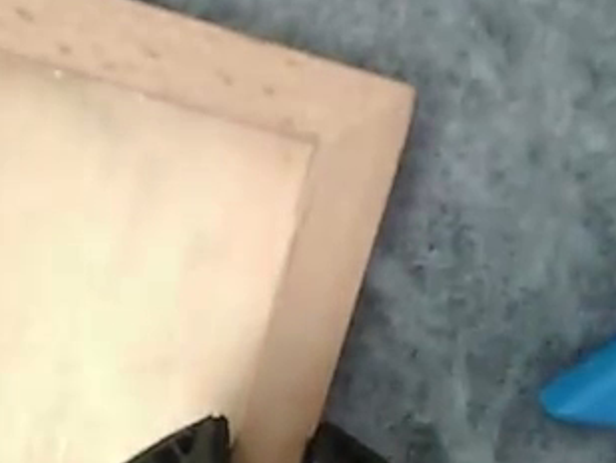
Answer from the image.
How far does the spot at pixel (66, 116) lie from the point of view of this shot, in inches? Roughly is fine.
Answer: Approximately 5 in.
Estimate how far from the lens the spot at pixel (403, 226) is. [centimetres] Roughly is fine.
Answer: Approximately 12 cm.
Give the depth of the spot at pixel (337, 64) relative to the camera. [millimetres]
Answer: Approximately 112 mm.
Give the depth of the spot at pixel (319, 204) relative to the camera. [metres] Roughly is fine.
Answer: Approximately 0.11 m.
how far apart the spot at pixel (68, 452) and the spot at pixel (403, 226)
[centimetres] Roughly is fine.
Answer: Approximately 6 cm.
